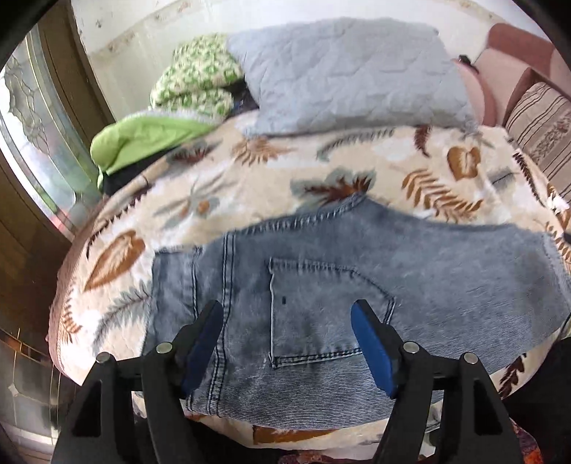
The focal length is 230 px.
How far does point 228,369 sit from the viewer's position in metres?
0.166

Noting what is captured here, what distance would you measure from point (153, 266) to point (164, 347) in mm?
209

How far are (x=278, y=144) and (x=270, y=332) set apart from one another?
1.325 ft

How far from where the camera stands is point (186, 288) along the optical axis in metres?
0.219

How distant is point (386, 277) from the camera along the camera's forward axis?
0.225 meters

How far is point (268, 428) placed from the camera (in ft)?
0.521

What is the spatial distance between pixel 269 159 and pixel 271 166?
27 mm

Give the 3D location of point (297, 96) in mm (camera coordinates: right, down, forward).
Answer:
(26, -306, 437)

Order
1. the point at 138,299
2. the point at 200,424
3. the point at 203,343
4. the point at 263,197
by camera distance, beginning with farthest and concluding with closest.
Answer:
the point at 263,197, the point at 138,299, the point at 200,424, the point at 203,343

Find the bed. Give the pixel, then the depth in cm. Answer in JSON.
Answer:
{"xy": [250, 184], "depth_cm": 38.6}

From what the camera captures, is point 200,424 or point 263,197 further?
point 263,197

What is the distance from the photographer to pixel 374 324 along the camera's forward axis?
8.4cm

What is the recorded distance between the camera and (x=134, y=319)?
23.7cm

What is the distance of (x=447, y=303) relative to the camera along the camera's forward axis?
0.189 meters

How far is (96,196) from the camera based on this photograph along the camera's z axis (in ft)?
2.297

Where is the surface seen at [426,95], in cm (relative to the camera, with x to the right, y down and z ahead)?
(35.1, -35.0, 40.2)

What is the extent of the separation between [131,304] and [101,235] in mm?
223

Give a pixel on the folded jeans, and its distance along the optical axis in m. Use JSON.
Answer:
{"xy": [359, 271], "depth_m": 0.236}

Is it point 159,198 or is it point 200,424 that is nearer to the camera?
point 200,424
